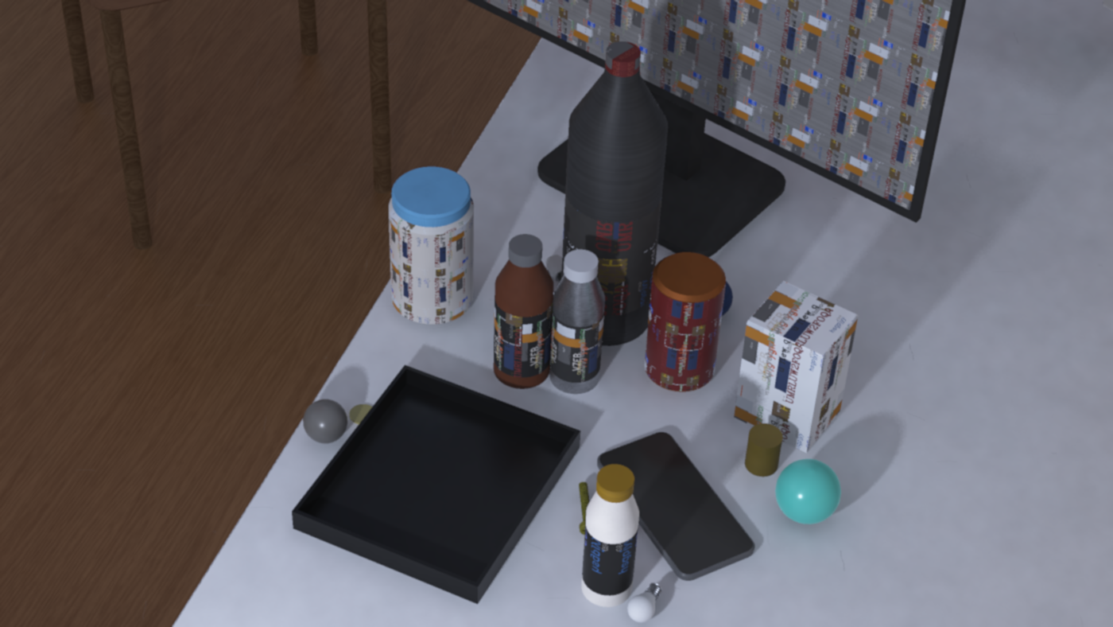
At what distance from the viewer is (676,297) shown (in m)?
1.80

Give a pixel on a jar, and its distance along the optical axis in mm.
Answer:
[432,245], 1858 mm

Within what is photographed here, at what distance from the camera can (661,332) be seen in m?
1.83

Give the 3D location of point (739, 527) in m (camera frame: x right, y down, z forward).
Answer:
(0.159, 0.185, 1.754)

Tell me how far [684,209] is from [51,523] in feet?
3.46

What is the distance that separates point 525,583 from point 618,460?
0.16 metres

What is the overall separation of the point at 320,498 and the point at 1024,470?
0.63 meters

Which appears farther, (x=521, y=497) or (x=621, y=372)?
(x=621, y=372)

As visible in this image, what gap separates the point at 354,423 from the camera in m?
1.84

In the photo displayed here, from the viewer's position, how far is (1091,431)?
1.86 metres

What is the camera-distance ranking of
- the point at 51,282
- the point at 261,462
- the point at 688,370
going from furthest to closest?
1. the point at 51,282
2. the point at 261,462
3. the point at 688,370

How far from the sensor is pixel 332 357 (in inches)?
113.58

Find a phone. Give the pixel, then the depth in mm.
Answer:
(680, 508), 1767 mm

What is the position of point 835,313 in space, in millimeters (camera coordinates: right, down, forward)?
(246, 0, 1785)

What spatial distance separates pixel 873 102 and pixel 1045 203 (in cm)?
33.5

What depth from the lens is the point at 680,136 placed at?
205.8 centimetres

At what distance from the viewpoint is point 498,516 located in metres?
1.76

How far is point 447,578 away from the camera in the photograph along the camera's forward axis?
169.0 centimetres

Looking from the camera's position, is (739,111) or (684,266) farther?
(739,111)
